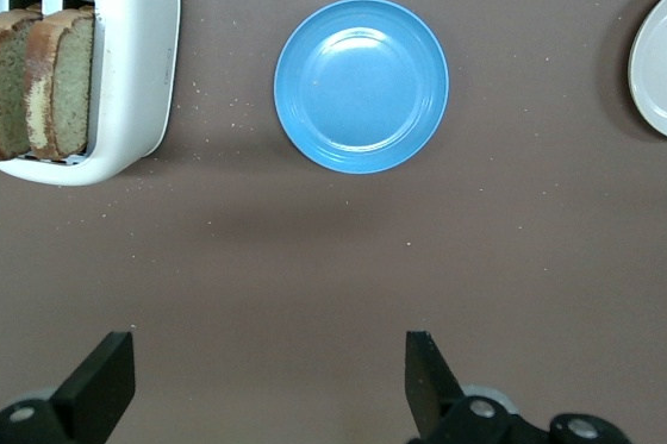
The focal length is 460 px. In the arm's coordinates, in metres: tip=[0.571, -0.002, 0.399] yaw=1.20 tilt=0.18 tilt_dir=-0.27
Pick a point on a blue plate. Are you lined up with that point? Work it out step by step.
Blue plate: at (361, 72)
Spot straight below the gripper: (284, 132)
Error right in the picture ≈ 0.091 m
Error up in the picture ≈ 0.066 m
Picture right, in the arm's axes = (cos(yaw), sin(yaw)) = (cos(1.20), sin(1.20)) = (0.362, 0.932)
Picture up, in the arm's axes = (-sin(yaw), cos(yaw)) = (-0.932, 0.362)
Move = error right × picture right + error up × picture up = 0.091 × (0.362, 0.932) + 0.066 × (-0.932, 0.362) = (-0.029, 0.109) m
New position = tip + move = (0.571, -0.002) + (-0.029, 0.109) = (0.542, 0.107) m
Length of the move = √((-0.029)² + 0.109²) = 0.113 m
Lined up (within 0.02 m)? 0.113 ≥ 0.02, so no
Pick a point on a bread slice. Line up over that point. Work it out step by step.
Bread slice: at (60, 45)
Spot straight below the gripper: (284, 132)
Error right in the picture ≈ -0.146 m
Error up in the picture ≈ 0.103 m
Picture right, in the arm's axes = (cos(yaw), sin(yaw)) = (cos(1.20), sin(1.20)) = (0.362, 0.932)
Picture up, in the arm's axes = (-sin(yaw), cos(yaw)) = (-0.932, 0.362)
Move = error right × picture right + error up × picture up = -0.146 × (0.362, 0.932) + 0.103 × (-0.932, 0.362) = (-0.149, -0.099) m
New position = tip + move = (0.571, -0.002) + (-0.149, -0.099) = (0.422, -0.101) m
Length of the move = √((-0.149)² + (-0.099)²) = 0.179 m
Already lined up (within 0.02 m)? 0.179 ≥ 0.02, so no
